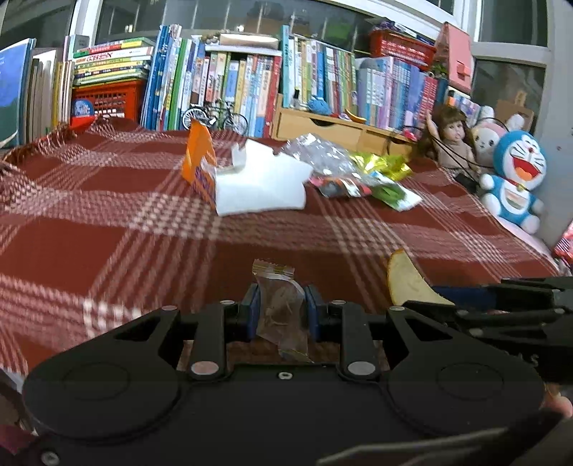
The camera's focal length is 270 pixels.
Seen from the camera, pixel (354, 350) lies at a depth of 6.5 cm.
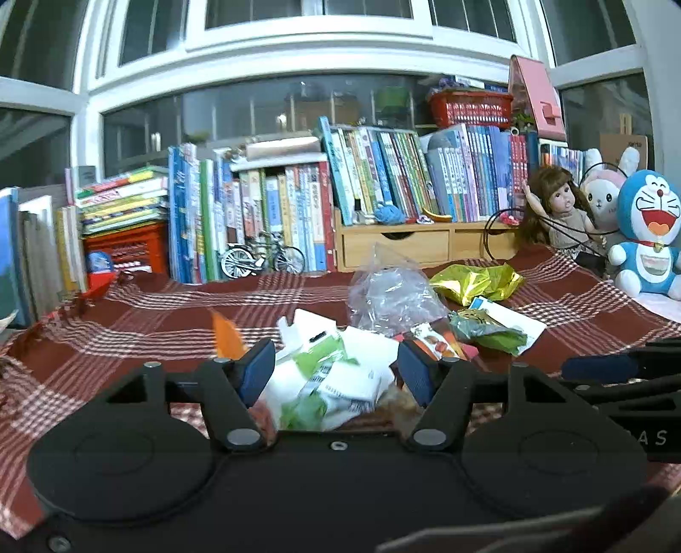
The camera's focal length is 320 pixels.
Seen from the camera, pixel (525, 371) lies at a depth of 8.1 cm.
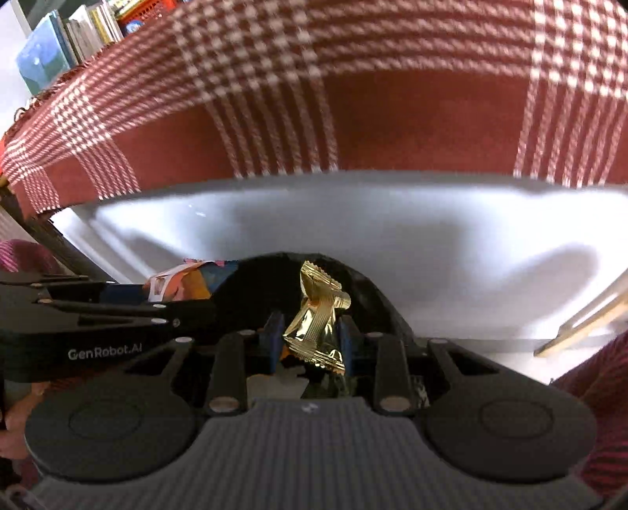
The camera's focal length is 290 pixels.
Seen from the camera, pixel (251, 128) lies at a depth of 18.0 cm.
